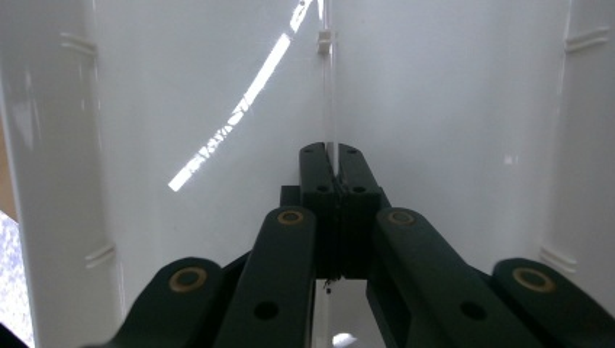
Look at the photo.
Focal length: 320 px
In three-dimensional space, how far apart are the spot at column 99, row 293 and the tray seen at column 218, row 87 in metres? Just the number. 0.124
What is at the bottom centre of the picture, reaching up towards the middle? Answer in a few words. a robot gripper
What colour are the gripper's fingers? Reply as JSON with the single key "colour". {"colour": "black"}
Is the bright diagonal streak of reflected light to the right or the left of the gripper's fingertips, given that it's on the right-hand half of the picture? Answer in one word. Left
camera to the tray seen at column 218, row 87 distance pls
I need it in metres. Just the number. 0.147
